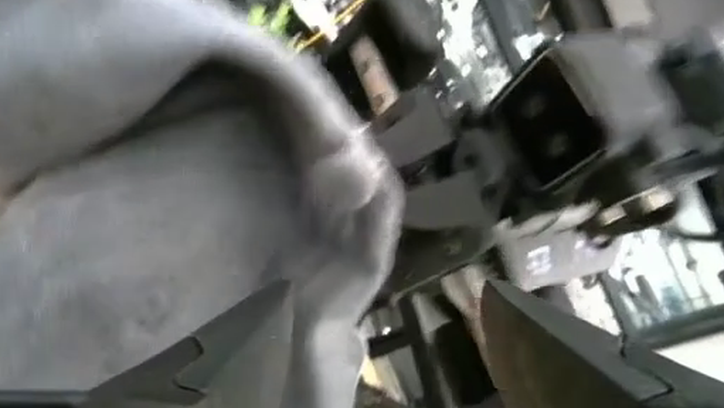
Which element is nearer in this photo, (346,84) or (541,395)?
(541,395)

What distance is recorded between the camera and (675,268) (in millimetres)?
3383

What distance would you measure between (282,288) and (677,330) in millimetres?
4090

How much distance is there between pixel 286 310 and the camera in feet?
0.33

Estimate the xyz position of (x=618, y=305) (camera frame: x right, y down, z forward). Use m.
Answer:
(1.890, 0.754, 3.486)

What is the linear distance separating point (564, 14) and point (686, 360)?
2.48 meters

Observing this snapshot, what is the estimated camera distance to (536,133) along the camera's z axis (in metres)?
0.18

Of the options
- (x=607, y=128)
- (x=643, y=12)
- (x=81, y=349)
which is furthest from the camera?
(x=643, y=12)

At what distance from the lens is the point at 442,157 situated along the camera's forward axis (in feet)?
0.61

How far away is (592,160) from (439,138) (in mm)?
55

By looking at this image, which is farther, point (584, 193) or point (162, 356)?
point (584, 193)

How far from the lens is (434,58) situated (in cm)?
22.0

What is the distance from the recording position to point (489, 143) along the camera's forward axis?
0.618 ft

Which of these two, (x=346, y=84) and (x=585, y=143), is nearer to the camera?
(x=585, y=143)

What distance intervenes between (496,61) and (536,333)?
357.6cm

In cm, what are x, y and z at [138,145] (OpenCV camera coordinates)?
(-5.7, -1.5, 11.2)

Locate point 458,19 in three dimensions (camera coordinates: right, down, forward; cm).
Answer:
(68.9, -133.5, 340.8)

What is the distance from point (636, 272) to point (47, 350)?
395.2cm

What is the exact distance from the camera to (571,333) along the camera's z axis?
76 mm

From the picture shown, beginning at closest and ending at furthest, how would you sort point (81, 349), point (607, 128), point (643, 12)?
point (81, 349) → point (607, 128) → point (643, 12)

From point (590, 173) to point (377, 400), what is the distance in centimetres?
59.8

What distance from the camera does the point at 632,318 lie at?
346.4 cm

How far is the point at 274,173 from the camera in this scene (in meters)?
0.12
